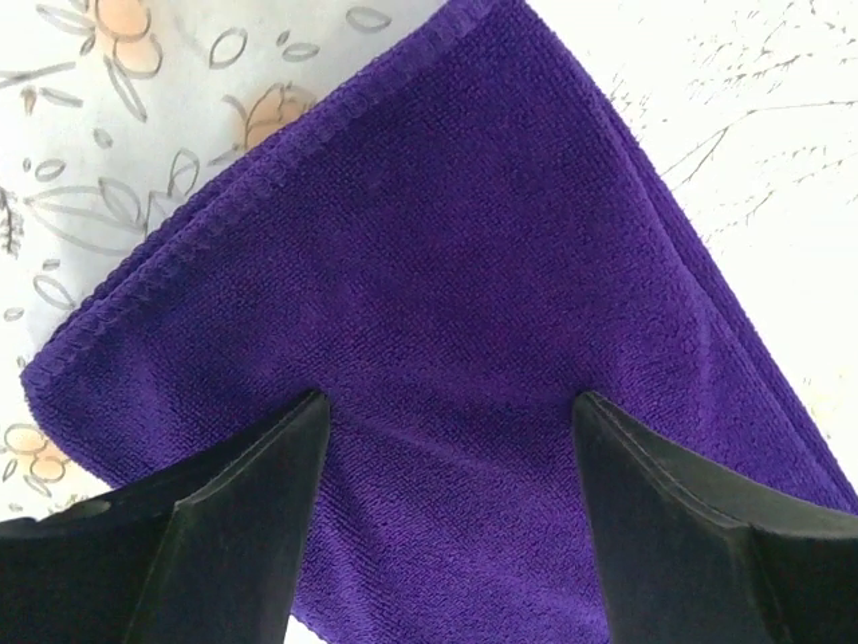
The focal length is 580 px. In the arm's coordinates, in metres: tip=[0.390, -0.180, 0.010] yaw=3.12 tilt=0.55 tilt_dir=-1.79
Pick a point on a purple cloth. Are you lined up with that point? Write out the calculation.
Purple cloth: pixel (439, 262)
Going straight down, the gripper lands at: (448, 395)
Gap right in the picture ~ -0.003 m
Gap up in the picture ~ 0.036 m
Picture right, in the arm's axes = (cos(yaw), sin(yaw)) = (cos(3.12), sin(3.12)) = (-1.000, 0.022)
Picture up, in the arm's axes = (-sin(yaw), cos(yaw)) = (-0.022, -1.000)
Move = gap right * picture right + gap up * picture up = -0.003 * (-1.000, 0.022) + 0.036 * (-0.022, -1.000) = (0.002, -0.036) m
Target = tip + move = (0.390, -0.180) + (0.002, -0.036) = (0.392, -0.216) m
Distance to move = sqrt(0.002**2 + (-0.036)**2) = 0.036 m
Lined up (within 0.02 m)? 0.036 >= 0.02, so no
